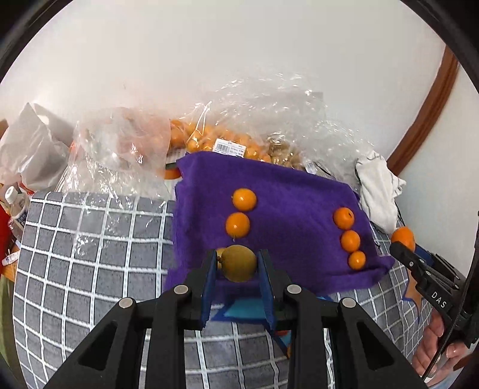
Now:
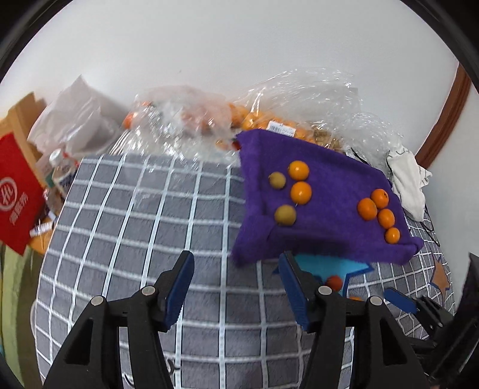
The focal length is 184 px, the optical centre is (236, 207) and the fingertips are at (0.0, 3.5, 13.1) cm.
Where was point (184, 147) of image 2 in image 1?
[121, 181]
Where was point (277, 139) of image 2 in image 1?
[221, 163]
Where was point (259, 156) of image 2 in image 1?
[195, 188]
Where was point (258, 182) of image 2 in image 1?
[192, 221]
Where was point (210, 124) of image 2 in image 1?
[147, 151]
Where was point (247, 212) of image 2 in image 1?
[176, 259]
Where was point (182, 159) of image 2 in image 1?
[117, 197]
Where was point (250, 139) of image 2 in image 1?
[190, 165]
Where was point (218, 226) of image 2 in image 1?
[152, 274]
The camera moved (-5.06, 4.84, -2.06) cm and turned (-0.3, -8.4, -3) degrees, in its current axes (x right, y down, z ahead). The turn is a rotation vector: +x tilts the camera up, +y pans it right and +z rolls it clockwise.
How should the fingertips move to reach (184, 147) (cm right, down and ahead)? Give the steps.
Same point in image 1: (121, 181)
Lens distortion: noticeable, but triangulation still works here
Without the rotation = (121, 181) rotated by (0.3, 8.4, 3) degrees = (157, 177)
Disparity in y = 177 - 147 = 30 px
Pixels from centre = 177 - 207 = -30 px
Depth = (focal length · move down - pixels from centre · move ahead) / disparity = (184 · 4.84 - (-30) · (-2.06)) / 30 = (890.56 - 61.8) / 30 = 828.76 / 30 = 27.6 cm
Right of the camera ≈ -8.3 cm
Down from the camera ≈ -9.6 cm
From the fingertips = (right, down, depth) - fingertips = (-8.3, -9.6, 27.6) - (0.0, 3.5, 13.1) = (-8.3, -13.1, 14.5) cm
Is that point where the fingertips would close? no
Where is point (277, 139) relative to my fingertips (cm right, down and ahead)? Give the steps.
Same point in image 1: (221, 163)
Lens distortion: too large to triangulate
Estimated depth ≈ 31.1 cm
Right of the camera ≈ 7.4 cm
Down from the camera ≈ -12.3 cm
From the fingertips = (right, down, depth) - fingertips = (7.4, -12.3, 31.1) - (0.0, 3.5, 13.1) = (7.4, -15.8, 18.0) cm
Is that point where the fingertips would close? no
